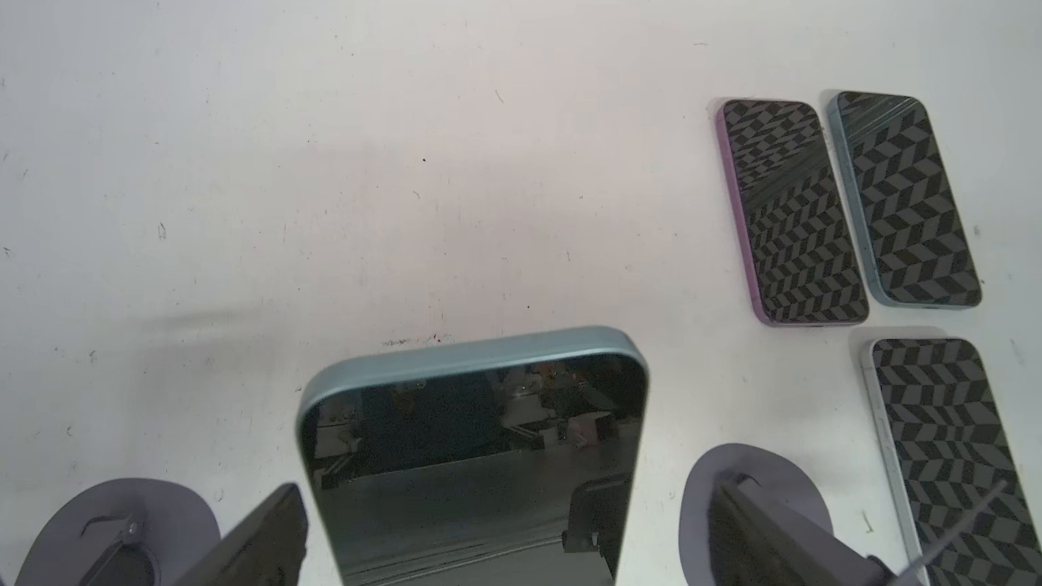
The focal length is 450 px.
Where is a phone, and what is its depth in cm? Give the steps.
Pixel: (793, 232)
Edge pixels: (767, 100), (815, 324)
Span in the image = √((815 − 767)² + (324 − 100)²) = 229 px
True span ≈ 14.7 cm
Distance from the camera = focal length × true span ÷ span in the image = 450 × 14.7 ÷ 229 = 28.9 cm
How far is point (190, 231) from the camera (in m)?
0.256
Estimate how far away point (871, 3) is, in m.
0.380
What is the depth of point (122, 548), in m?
0.191
